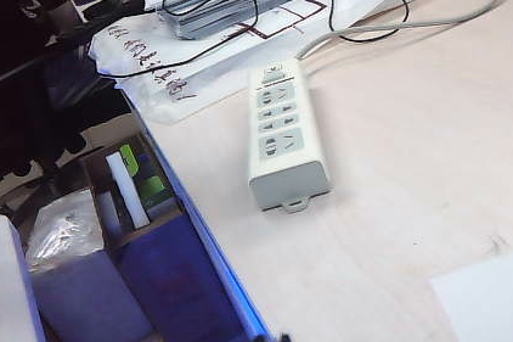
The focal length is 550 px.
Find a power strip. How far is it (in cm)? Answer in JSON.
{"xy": [282, 134], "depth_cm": 43.1}
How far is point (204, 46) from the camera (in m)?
0.68
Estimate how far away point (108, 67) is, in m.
0.73
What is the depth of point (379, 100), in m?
0.51
